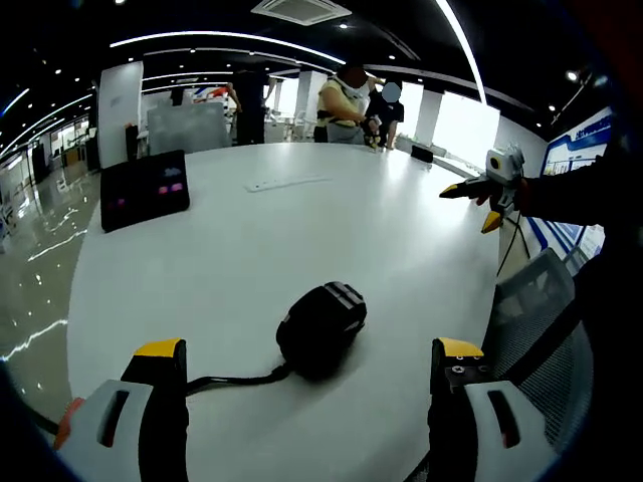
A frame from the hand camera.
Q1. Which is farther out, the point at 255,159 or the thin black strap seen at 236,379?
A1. The point at 255,159 is further.

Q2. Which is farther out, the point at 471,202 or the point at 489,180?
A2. The point at 471,202 is further.

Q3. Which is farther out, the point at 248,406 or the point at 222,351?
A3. The point at 222,351 is further.

